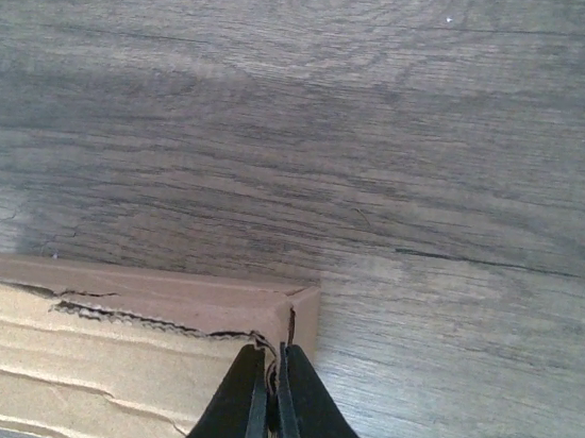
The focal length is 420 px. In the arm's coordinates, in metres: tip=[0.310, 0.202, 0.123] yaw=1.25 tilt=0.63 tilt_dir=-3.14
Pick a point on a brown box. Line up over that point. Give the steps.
Brown box: at (115, 376)
Spot straight below the gripper: (270, 369)
Error right in the picture ≈ -0.052 m
Error up in the picture ≈ -0.008 m
Picture right, in the arm's axes = (cos(yaw), sin(yaw)) = (cos(1.25), sin(1.25)) = (0.315, 0.949)
Picture up, in the arm's axes = (-sin(yaw), cos(yaw)) = (-0.949, 0.315)
Move = error right × picture right + error up × picture up = -0.052 × (0.315, 0.949) + (-0.008) × (-0.949, 0.315) = (-0.009, -0.052) m
Target = tip + move = (0.310, 0.202) + (-0.009, -0.052) = (0.301, 0.150) m
Distance to move = √((-0.009)² + (-0.052)²) = 0.053 m
Lined up before moving (within 0.02 m)? 0.053 ≥ 0.02, so no
